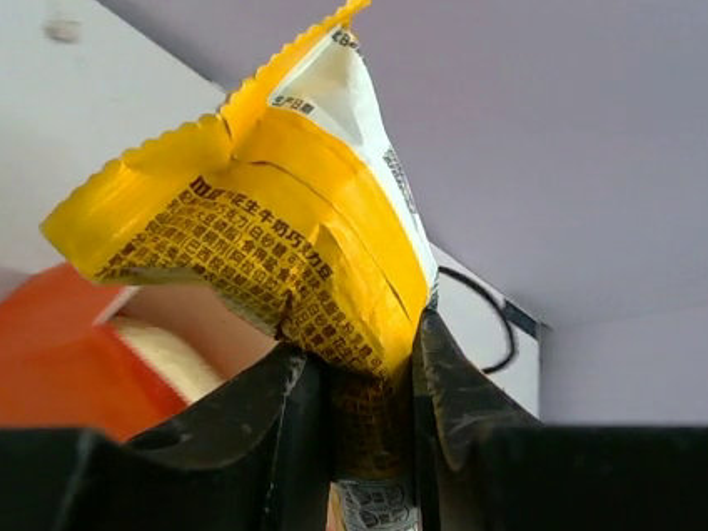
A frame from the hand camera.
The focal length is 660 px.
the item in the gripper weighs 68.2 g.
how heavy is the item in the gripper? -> it weighs 68.2 g.
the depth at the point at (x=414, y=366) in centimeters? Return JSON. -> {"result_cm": 11.3}
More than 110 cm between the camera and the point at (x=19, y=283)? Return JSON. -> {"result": false}
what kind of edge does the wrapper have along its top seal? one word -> zigzag
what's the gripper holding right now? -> a yellow and white snack packet
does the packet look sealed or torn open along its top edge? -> the packet looks sealed along its top edge.
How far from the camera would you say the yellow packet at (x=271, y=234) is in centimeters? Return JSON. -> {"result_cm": 11.3}
